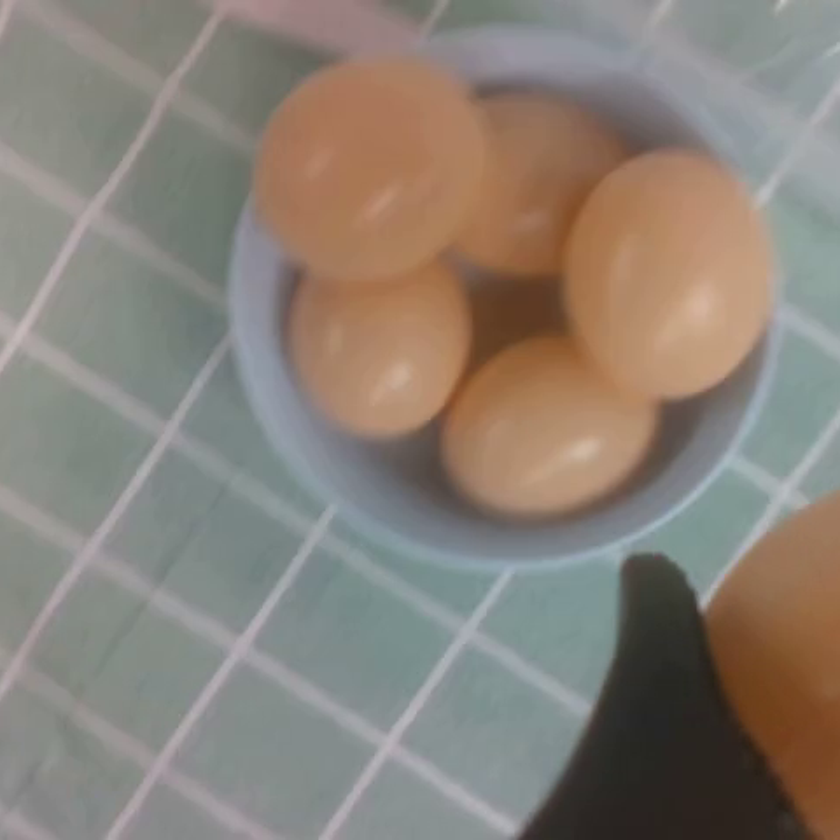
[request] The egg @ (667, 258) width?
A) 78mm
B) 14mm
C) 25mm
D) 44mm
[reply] D)
